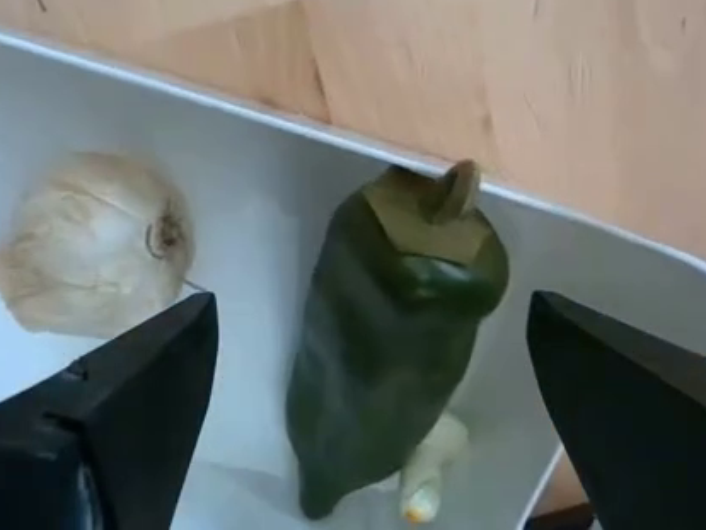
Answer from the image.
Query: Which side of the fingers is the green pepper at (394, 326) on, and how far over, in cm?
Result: right: 0.2
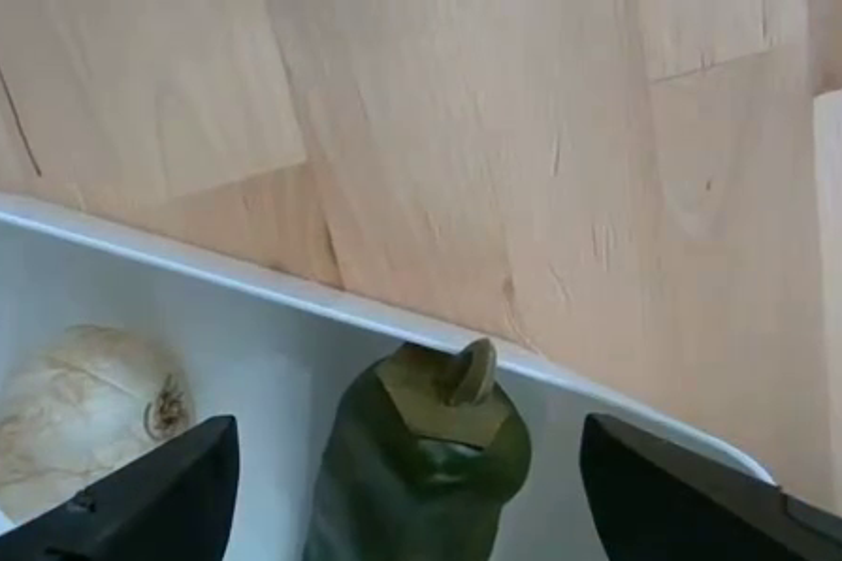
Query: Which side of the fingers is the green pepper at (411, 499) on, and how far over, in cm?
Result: left: 0.2
